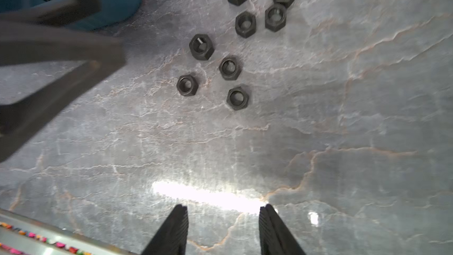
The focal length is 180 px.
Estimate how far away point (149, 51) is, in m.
0.219
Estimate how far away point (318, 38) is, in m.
0.174
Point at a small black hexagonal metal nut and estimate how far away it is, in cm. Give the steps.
Pixel: (187, 85)
Edge pixels: (177, 81), (197, 89)
Size in pixels = sqrt((197 - 177)**2 + (89 - 81)**2) = 22 px
Actual size ~ 2.4 cm
Distance from the camera = focal length * actual size / size in pixels = 180 * 2.4 / 22 = 19.6 cm
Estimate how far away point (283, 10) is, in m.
0.175
